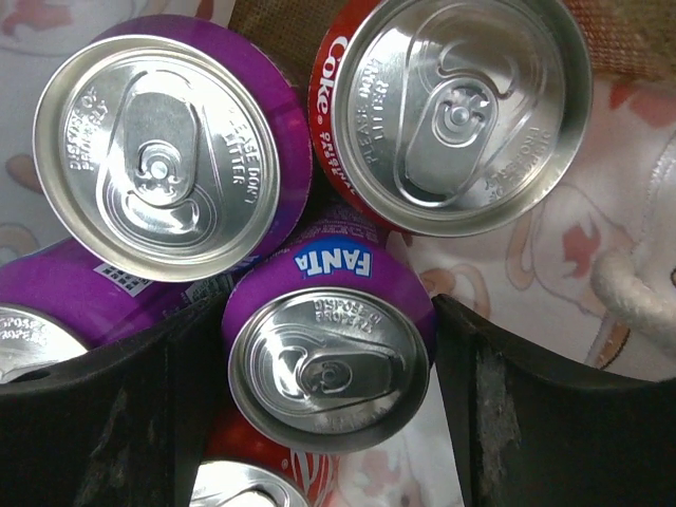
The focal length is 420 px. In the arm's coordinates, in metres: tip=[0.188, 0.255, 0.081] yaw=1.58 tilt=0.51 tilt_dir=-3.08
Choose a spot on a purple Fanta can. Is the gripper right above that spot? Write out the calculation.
Purple Fanta can: at (329, 370)
Where the gripper would land: (337, 297)
Offset right in the image ≈ 0.000 m
Offset up in the image ≈ 0.001 m
Image right, in the arm's axes = (cos(yaw), sin(yaw)) = (cos(1.58), sin(1.58)) = (-0.009, 1.000)
Image up, in the arm's axes = (-sin(yaw), cos(yaw)) = (-1.000, -0.009)
Move = offset right × image right + offset up × image up = 0.000 × (-0.009, 1.000) + 0.001 × (-1.000, -0.009) = (-0.001, 0.000) m
New position = tip + move = (0.188, 0.255) + (-0.001, 0.000) = (0.187, 0.255) m
Distance to move = √((-0.001)² + 0.000²) = 0.001 m
Lined up (within 0.02 m)? 0.001 < 0.02, so yes
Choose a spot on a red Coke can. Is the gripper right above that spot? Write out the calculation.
Red Coke can: at (465, 106)
Where the gripper would land: (337, 297)
Offset right in the image ≈ 0.029 m
Offset up in the image ≈ 0.067 m
Image right, in the arm's axes = (cos(yaw), sin(yaw)) = (cos(1.58), sin(1.58)) = (-0.009, 1.000)
Image up, in the arm's axes = (-sin(yaw), cos(yaw)) = (-1.000, -0.009)
Move = offset right × image right + offset up × image up = 0.029 × (-0.009, 1.000) + 0.067 × (-1.000, -0.009) = (-0.067, 0.028) m
New position = tip + move = (0.188, 0.255) + (-0.067, 0.028) = (0.121, 0.283) m
Distance to move = √((-0.067)² + 0.028²) = 0.073 m
Lined up (within 0.02 m)? 0.073 ≥ 0.02, so no
